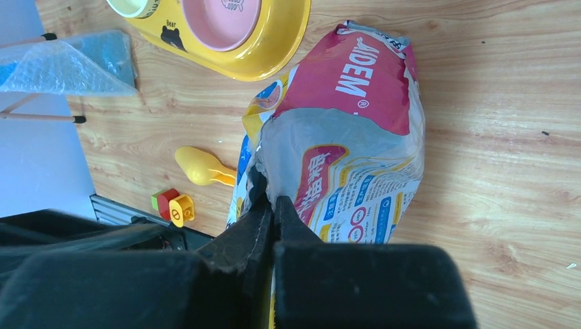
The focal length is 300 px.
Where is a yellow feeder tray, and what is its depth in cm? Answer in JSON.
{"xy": [257, 59], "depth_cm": 38.9}
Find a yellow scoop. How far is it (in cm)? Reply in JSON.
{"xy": [202, 167], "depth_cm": 51.1}
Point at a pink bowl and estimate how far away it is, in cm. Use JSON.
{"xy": [220, 20], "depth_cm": 40.2}
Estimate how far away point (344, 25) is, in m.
0.326
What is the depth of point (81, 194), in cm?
83.6
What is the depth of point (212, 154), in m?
0.531
